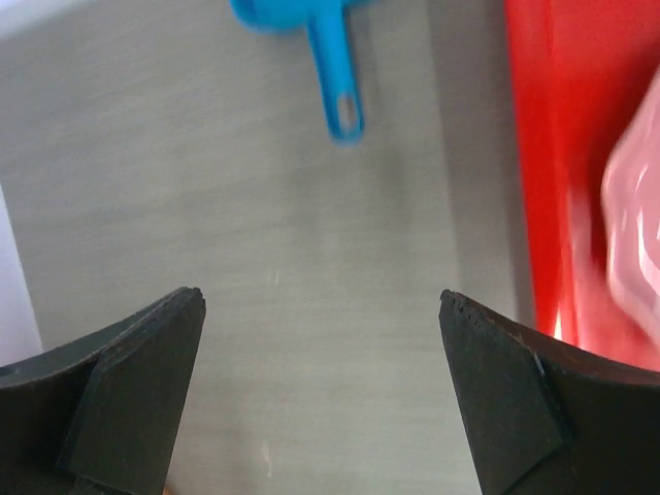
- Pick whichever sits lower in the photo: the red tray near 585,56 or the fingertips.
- the fingertips
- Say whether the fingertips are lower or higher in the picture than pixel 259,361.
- higher
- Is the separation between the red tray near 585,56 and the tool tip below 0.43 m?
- yes
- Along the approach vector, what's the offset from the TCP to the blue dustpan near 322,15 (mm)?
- approximately 166 mm
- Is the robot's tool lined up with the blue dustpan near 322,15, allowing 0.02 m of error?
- no
